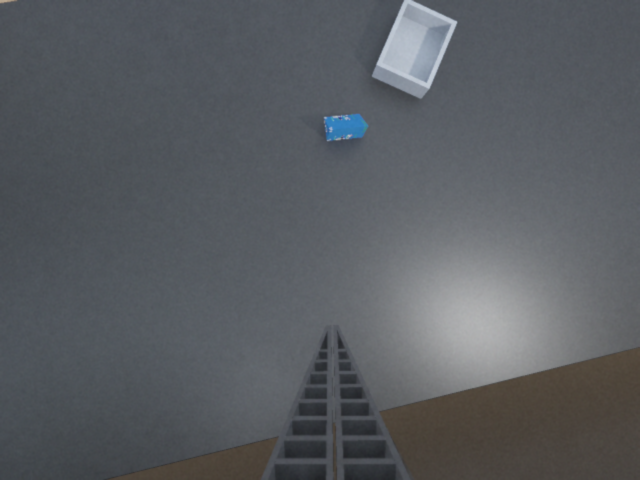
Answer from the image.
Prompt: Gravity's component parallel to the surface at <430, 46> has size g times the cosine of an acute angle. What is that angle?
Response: About 90 degrees.

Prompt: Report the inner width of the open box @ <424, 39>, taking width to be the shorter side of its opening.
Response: About 6.3 cm.

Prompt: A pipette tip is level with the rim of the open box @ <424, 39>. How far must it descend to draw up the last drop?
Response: About 2.5 cm.

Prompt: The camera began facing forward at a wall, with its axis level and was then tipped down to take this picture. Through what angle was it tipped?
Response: About 85 degrees.

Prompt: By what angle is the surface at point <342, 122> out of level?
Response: About 53 degrees.

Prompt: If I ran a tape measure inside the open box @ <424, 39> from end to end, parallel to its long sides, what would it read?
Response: About 8.6 cm.

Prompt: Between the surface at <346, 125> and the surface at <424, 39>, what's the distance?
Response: About 17.4 cm.

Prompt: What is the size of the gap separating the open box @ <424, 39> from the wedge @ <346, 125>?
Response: About 5.5 cm.

